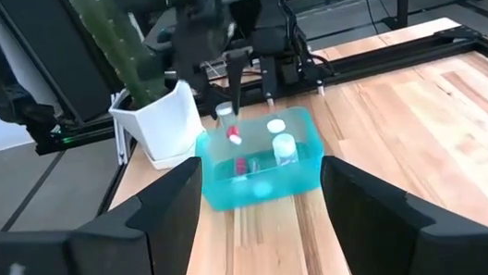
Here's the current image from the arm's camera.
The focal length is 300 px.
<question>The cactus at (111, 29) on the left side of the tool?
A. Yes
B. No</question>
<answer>A. Yes</answer>
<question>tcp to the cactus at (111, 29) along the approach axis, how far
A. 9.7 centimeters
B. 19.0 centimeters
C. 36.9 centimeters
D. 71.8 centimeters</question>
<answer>C. 36.9 centimeters</answer>
